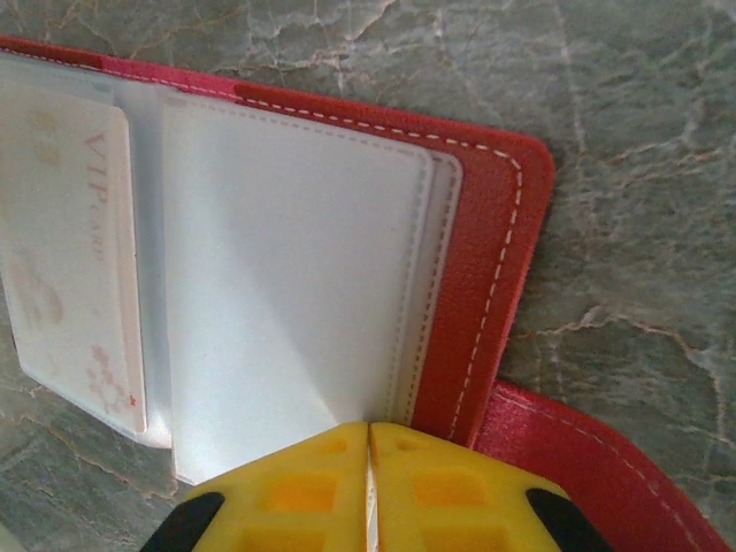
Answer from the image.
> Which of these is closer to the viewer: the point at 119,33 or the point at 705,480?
the point at 705,480
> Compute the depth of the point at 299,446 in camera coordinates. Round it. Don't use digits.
eight centimetres
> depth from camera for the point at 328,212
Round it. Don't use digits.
eight centimetres
